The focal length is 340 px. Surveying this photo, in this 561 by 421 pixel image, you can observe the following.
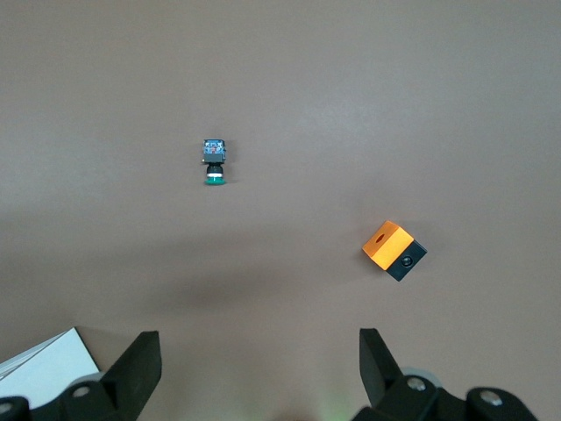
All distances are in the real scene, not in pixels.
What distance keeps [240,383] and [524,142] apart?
706 millimetres

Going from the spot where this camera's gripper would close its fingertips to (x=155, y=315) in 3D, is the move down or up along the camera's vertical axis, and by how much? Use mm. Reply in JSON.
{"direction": "down", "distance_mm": 144}

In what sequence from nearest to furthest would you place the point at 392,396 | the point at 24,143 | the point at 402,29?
the point at 392,396 < the point at 402,29 < the point at 24,143

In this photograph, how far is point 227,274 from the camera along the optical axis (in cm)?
65.0

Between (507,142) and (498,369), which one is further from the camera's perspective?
(498,369)

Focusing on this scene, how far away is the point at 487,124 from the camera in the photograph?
60.2cm

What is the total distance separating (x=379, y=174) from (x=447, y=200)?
136mm

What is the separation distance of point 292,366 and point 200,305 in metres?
0.219

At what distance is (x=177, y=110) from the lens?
2.005 feet

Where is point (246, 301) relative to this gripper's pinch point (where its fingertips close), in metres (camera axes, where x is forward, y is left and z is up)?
(0.493, 0.058, -0.113)

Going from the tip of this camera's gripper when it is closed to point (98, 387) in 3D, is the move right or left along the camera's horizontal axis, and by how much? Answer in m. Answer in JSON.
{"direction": "left", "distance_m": 0.048}

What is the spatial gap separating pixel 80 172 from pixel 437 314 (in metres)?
0.732

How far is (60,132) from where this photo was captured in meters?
0.621

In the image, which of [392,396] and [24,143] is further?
[24,143]

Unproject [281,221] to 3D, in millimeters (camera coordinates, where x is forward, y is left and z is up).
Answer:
(634, 1, -18)

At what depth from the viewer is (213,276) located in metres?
0.651

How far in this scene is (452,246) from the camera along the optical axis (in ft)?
2.076

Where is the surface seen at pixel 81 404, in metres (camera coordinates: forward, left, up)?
(0.098, 0.059, -0.056)

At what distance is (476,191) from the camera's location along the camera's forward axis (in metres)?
0.618

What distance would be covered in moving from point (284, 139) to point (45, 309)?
0.577 meters

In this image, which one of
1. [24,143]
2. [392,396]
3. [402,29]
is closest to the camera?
[392,396]

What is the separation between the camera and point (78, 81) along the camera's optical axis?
0.608 metres

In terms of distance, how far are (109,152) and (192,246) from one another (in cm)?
23.3

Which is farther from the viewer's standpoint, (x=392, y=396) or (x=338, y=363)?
(x=338, y=363)

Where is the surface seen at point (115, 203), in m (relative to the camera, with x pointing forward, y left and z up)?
(0.637, 0.315, 0.015)

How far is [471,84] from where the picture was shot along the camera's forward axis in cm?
59.3

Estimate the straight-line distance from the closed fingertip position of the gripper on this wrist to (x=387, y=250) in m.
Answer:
0.436
